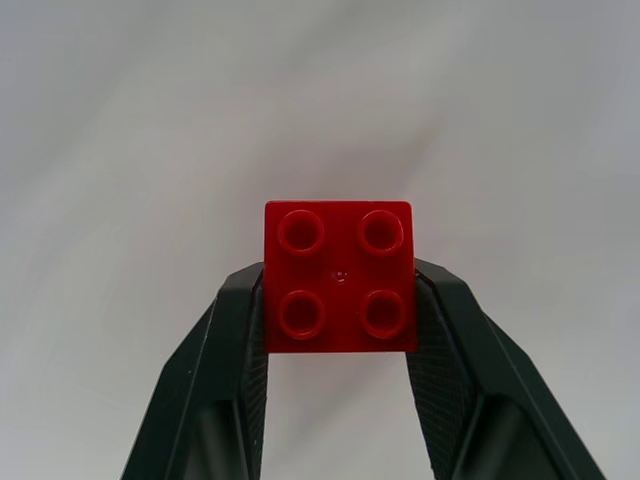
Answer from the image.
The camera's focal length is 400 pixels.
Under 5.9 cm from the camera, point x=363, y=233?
no
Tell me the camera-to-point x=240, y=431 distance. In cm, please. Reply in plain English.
The camera sees point x=240, y=431 at a depth of 6.1 cm.
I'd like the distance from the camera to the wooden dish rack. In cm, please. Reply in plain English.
This photo doesn't show any wooden dish rack.
